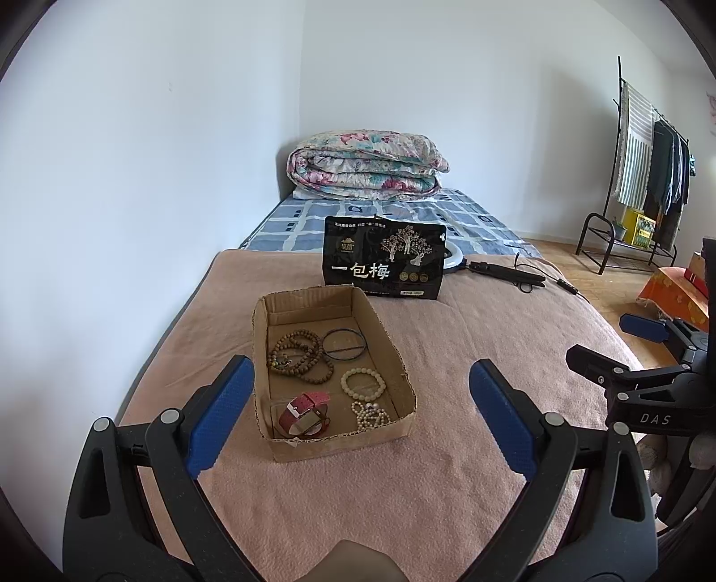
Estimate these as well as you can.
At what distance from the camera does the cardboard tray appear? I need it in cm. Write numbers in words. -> Twenty-two centimetres
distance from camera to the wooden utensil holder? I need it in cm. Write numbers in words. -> Not in frame
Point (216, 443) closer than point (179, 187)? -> Yes
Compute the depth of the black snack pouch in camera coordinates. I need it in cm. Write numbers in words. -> Fifty-three centimetres
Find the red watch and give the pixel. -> (304, 410)
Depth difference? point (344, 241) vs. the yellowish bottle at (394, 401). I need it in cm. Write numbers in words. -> Not in view
